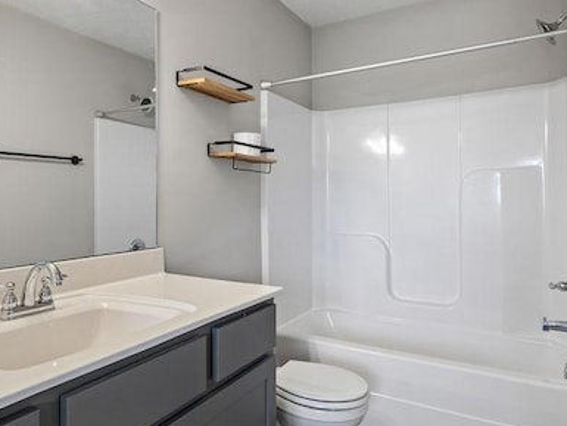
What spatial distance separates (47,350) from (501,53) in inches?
115

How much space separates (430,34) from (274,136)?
1.26m

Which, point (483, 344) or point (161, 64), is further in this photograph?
point (483, 344)

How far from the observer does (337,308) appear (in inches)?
126

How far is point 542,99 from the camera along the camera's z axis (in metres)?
2.71

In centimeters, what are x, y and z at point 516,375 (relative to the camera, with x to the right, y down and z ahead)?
(102, 72, 212)

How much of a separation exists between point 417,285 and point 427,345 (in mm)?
378

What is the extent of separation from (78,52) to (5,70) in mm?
300

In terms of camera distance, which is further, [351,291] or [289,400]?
[351,291]

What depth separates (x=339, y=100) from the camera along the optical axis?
10.7 feet

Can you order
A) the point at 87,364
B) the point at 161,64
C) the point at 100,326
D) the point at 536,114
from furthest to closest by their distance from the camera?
the point at 536,114, the point at 161,64, the point at 100,326, the point at 87,364

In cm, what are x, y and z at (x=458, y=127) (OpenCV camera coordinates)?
(107, -54, 290)

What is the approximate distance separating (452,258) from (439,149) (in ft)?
2.28

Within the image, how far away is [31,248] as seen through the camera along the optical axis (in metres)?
1.33

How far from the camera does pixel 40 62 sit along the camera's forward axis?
4.46 ft

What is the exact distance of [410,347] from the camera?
9.61ft

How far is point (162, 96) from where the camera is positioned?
184 cm

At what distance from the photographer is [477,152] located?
2.86m

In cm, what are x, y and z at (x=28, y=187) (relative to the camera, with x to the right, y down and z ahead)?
(-83, -8, 133)

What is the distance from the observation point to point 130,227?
5.56 ft

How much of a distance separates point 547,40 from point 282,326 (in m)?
2.25

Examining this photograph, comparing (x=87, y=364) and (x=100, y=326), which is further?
(x=100, y=326)

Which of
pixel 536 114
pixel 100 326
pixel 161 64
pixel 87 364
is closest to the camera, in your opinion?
pixel 87 364
